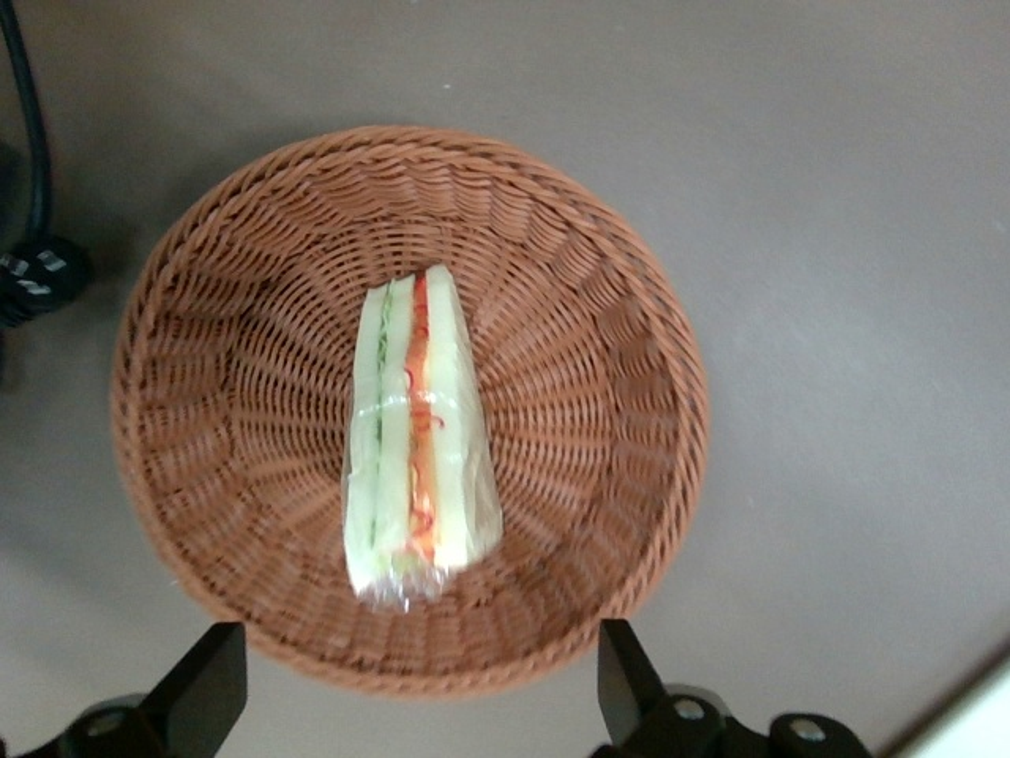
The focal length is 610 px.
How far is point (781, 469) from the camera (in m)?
0.359
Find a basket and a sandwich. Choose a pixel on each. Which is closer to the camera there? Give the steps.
Basket: pixel (600, 316), depth ≈ 32.6 cm
Sandwich: pixel (412, 449), depth ≈ 25.5 cm
Compare the depths: 25.5 < 32.6
Closer to the camera: sandwich
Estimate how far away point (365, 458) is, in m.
0.257
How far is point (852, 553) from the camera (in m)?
0.371
